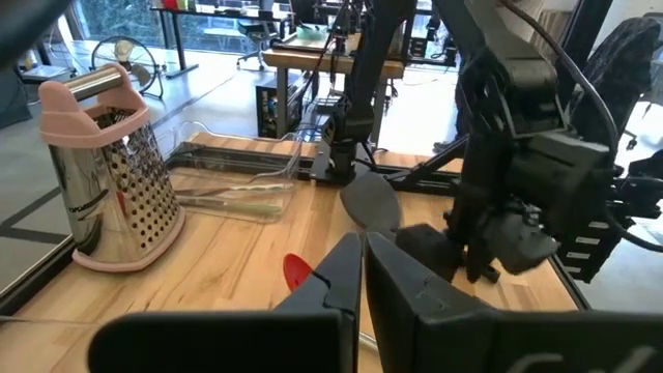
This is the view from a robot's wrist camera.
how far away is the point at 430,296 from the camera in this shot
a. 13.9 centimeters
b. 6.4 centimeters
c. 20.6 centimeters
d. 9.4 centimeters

b

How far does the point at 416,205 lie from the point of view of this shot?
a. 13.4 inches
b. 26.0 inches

b

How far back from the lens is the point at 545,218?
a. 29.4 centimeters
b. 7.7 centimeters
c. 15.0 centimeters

a

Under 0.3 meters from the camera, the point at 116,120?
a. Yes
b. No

b

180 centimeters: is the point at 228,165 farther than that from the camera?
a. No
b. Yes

a

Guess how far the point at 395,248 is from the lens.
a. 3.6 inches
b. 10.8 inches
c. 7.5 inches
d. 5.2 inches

a

